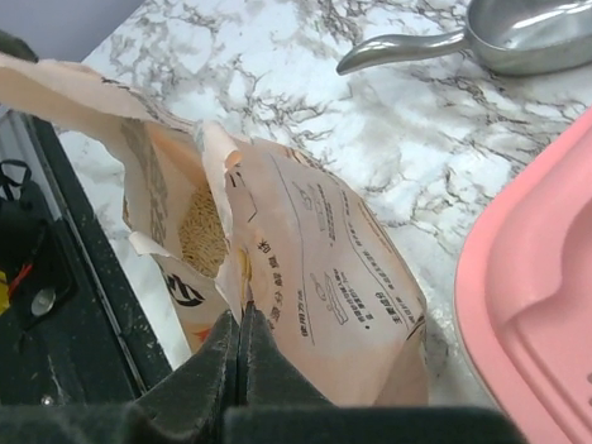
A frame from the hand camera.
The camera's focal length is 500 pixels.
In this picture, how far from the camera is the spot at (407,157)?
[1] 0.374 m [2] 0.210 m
1
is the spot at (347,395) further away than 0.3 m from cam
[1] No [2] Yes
1
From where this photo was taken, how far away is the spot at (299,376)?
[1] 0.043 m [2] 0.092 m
2
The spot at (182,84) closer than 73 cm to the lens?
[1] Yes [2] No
1
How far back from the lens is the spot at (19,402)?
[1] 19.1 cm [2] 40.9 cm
2
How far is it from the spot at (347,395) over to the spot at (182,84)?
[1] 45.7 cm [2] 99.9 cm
1
